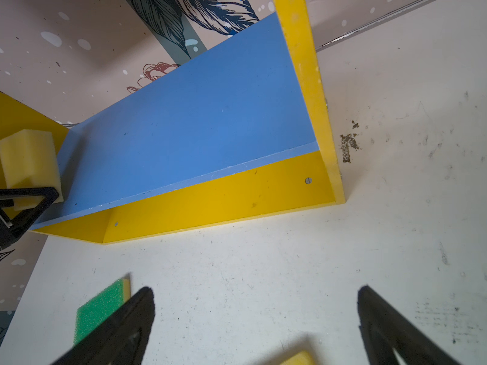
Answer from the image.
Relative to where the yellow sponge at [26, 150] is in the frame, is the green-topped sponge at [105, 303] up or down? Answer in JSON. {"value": "down"}
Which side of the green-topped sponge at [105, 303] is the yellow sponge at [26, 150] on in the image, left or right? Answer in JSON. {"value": "left"}
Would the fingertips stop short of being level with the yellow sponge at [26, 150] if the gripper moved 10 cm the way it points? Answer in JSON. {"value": true}
